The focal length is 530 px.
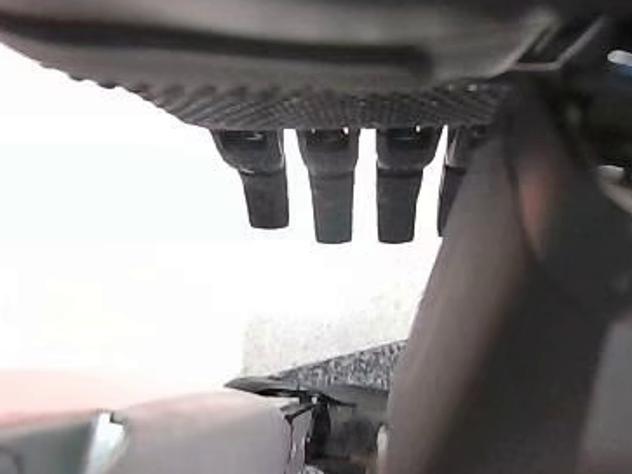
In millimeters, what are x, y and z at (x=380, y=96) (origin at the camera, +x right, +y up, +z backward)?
(9, 19, -73)

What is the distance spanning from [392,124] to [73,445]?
9.6 centimetres

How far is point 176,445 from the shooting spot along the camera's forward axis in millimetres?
154

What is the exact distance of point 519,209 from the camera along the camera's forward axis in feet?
0.146

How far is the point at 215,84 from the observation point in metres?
0.068

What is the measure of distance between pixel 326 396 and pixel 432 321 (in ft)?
1.181

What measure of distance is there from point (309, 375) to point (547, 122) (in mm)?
408

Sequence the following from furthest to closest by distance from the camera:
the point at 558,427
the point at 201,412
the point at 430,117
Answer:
the point at 201,412, the point at 430,117, the point at 558,427

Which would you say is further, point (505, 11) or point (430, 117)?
point (430, 117)

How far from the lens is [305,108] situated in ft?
0.268

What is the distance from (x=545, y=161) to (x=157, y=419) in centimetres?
13.5

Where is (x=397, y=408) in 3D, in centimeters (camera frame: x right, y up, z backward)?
(1.1, -2.2, -6.6)

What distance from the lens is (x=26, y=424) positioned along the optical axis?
0.358 feet

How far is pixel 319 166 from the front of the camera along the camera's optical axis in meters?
0.147

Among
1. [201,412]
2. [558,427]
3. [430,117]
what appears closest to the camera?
[558,427]

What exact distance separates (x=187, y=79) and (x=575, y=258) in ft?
0.158

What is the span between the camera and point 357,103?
0.254 ft

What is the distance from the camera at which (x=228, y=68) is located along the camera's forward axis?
62 mm

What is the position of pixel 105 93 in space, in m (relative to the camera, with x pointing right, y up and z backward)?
(-0.208, 0.142, -0.553)

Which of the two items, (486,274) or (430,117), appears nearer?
(486,274)

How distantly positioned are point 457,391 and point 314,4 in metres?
0.040

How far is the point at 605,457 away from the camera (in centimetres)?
4.7

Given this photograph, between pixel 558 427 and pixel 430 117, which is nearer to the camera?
pixel 558 427
